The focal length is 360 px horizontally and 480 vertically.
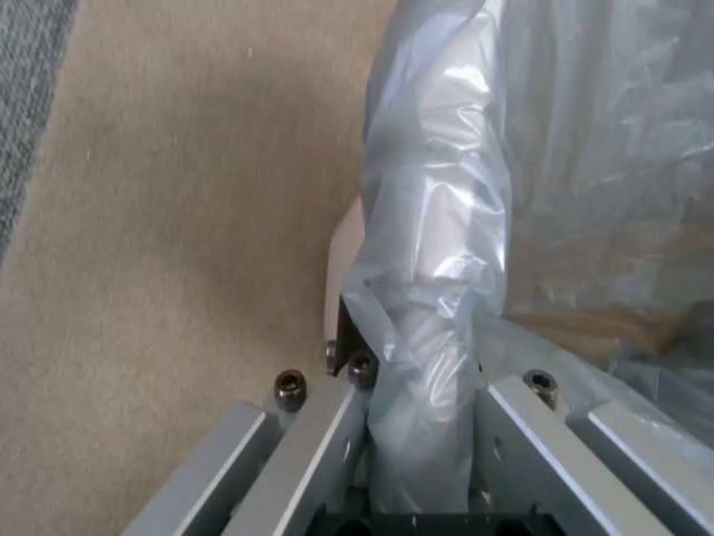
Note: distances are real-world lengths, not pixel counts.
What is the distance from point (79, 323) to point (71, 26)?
0.185 metres

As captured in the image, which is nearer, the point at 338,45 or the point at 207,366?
the point at 207,366

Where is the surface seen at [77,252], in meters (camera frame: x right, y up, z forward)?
(-0.219, 0.008, 0.284)

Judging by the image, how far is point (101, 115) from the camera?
0.985 ft

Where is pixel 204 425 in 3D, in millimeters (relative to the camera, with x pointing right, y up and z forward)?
(-125, -98, 297)

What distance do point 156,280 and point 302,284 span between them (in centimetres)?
12.0

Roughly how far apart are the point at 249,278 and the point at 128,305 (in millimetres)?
95

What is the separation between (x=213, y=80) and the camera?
1.082 ft

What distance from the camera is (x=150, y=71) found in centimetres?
31.5

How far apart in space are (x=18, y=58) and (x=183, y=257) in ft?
0.566

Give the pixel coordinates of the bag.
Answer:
[439,222]

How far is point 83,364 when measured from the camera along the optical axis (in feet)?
0.910

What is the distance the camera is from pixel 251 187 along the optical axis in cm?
33.0

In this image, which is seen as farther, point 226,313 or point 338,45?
point 338,45

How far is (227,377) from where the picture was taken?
0.305 metres

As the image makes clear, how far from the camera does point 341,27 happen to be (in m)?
0.370

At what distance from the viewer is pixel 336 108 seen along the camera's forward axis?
0.362 m
